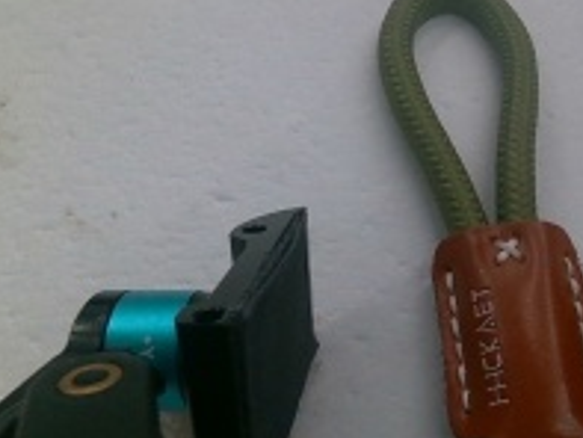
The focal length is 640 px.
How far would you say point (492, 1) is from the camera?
135 millimetres

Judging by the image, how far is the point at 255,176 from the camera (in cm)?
12.7

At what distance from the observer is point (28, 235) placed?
127 millimetres

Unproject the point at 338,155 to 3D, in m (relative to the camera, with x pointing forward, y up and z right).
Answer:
(0.127, 0.012, 0.010)

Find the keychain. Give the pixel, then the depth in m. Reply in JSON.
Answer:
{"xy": [519, 341], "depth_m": 0.091}

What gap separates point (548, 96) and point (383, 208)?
1.73 inches

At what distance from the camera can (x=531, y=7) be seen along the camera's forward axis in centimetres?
14.1

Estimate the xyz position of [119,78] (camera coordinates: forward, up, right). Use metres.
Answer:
(0.144, 0.029, -0.034)

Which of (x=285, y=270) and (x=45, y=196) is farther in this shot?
(x=45, y=196)

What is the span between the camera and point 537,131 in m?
0.124

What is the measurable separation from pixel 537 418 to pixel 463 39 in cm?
8.6

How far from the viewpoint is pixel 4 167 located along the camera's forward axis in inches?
5.34

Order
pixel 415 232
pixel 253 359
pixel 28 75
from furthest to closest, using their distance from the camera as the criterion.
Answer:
pixel 28 75
pixel 415 232
pixel 253 359

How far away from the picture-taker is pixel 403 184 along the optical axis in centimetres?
12.2

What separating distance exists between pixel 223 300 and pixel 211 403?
1.1 centimetres

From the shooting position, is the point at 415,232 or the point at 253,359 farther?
the point at 415,232

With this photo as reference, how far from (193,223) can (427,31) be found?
6.6 centimetres

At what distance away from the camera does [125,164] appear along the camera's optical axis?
0.133 m
